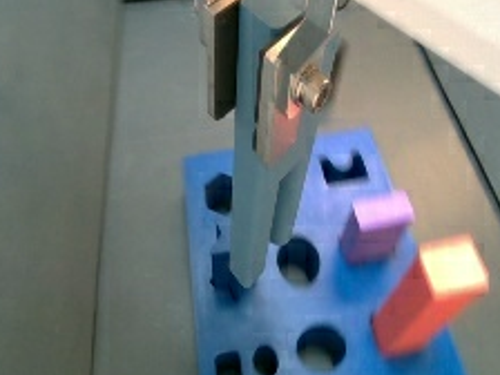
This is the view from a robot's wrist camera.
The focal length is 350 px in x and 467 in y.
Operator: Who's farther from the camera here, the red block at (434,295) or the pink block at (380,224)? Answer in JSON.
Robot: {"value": "pink block"}
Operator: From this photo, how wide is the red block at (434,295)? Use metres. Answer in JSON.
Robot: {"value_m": 0.045}
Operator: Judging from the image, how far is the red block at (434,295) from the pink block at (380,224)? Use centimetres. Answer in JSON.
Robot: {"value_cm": 8.4}
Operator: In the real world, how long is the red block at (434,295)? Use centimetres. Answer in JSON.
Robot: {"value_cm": 10.6}
